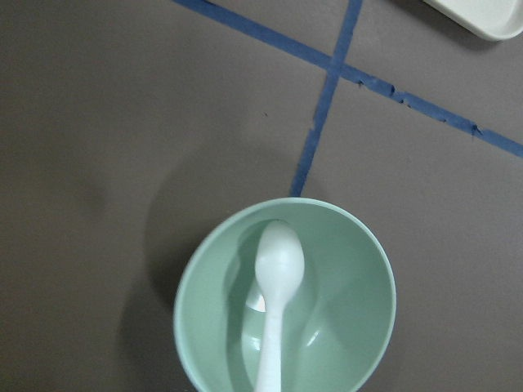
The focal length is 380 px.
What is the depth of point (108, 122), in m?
0.24
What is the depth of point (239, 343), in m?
0.26
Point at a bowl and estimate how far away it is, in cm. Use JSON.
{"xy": [338, 318], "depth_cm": 26.1}
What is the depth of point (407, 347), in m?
0.31
